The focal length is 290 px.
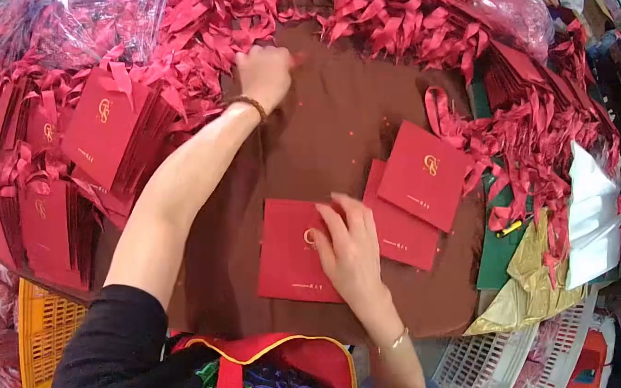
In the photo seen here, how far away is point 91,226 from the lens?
1.151 ft

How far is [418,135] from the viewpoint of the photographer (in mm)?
439

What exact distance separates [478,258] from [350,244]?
0.284 metres

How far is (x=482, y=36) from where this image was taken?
40.7 cm

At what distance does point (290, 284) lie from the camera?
388 mm

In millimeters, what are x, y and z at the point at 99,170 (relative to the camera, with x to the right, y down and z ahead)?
(-267, -29, 292)

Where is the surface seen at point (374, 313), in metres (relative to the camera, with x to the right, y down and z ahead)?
(0.080, 0.140, 0.312)

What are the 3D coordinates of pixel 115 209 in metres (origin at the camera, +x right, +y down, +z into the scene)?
(-0.263, 0.024, 0.322)

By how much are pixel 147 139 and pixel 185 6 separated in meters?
0.283

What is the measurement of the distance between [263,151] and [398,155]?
8.26 inches

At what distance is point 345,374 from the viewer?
0.301 meters

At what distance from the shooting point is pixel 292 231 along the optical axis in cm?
39.5

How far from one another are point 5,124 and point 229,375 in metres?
0.545

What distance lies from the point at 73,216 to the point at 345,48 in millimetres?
538

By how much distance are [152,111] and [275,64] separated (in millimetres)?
177

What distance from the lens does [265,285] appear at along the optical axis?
15.16 inches

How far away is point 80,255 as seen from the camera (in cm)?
32.7

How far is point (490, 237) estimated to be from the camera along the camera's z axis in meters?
0.435
